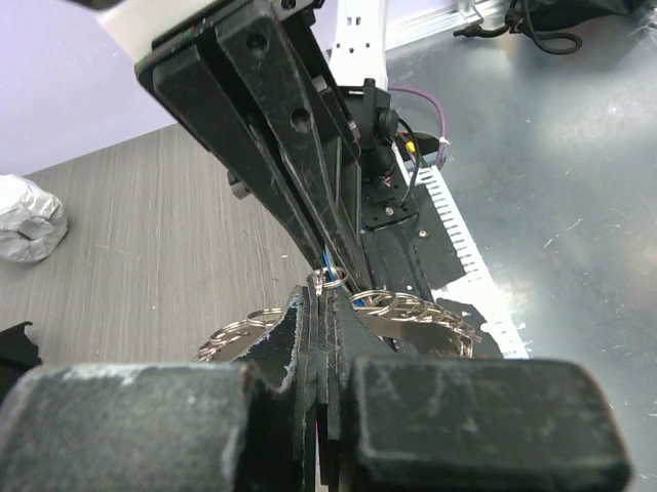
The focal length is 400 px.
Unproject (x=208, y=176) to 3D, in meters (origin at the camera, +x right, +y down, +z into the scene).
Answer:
(-0.196, -0.116, 0.655)

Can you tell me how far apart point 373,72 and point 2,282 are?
2.170 ft

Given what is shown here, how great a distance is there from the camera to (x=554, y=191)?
19.43 inches

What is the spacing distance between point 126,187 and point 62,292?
0.201 m

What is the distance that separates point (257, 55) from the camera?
0.493ft

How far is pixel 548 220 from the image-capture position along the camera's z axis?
1.564 ft

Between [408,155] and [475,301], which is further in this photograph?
[408,155]

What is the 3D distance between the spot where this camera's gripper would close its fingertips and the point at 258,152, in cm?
6.8

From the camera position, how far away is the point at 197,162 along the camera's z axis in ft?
2.230

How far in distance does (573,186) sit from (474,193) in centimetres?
11.6

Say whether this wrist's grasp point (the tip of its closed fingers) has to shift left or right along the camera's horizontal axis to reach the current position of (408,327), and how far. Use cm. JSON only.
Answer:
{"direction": "right", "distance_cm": 3.5}

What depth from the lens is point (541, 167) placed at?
0.515m

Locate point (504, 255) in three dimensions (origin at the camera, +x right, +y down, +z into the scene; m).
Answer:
(0.204, 0.009, 0.468)

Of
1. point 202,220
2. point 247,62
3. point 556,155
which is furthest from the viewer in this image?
point 202,220

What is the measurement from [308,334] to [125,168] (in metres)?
0.736

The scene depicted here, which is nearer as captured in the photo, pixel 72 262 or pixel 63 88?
pixel 72 262

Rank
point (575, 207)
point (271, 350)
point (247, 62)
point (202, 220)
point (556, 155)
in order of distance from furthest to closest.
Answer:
point (202, 220) > point (556, 155) > point (575, 207) > point (247, 62) > point (271, 350)

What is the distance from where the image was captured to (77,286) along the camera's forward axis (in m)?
0.603

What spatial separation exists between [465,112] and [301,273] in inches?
13.35

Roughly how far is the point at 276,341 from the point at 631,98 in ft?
2.126

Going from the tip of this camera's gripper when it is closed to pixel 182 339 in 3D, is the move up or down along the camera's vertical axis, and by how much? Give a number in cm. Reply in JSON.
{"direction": "down", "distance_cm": 9.9}

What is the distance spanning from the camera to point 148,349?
52.0 cm

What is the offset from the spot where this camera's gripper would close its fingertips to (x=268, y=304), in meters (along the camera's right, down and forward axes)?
(-0.074, 0.054, 0.362)

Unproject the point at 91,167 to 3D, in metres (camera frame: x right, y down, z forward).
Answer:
(-0.442, -0.150, 0.743)

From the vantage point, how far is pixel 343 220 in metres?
0.182

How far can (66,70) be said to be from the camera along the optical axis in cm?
65.6

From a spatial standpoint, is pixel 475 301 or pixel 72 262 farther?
pixel 72 262
